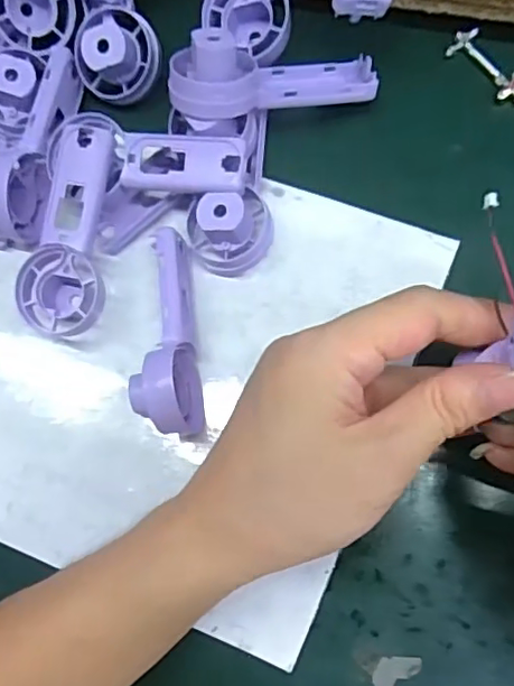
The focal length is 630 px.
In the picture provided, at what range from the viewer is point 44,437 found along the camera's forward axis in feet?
0.98

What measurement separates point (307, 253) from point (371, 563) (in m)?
0.15

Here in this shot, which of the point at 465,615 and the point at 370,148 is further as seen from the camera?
the point at 370,148

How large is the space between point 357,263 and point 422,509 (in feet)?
0.39

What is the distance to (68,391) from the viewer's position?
1.008ft

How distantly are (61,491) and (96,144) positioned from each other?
0.16 meters

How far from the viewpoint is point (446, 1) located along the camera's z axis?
30.9 centimetres

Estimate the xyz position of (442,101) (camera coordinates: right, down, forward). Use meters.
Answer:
(0.087, -0.111, 0.322)

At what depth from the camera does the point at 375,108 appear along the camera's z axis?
327mm

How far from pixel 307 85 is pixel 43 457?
0.21 meters

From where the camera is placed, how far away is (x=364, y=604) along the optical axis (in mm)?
270

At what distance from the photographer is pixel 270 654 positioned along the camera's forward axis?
0.876 ft

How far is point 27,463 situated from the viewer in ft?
0.97

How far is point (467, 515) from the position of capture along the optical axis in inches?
11.01

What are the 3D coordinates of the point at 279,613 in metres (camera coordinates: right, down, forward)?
(0.010, 0.125, 0.274)

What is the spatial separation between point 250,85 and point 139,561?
21.0 centimetres

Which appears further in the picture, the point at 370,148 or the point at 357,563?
the point at 370,148

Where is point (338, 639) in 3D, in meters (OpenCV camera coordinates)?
(0.037, 0.134, 0.267)

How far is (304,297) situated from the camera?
0.997ft

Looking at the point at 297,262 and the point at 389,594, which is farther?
the point at 297,262

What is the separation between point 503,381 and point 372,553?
0.11 m
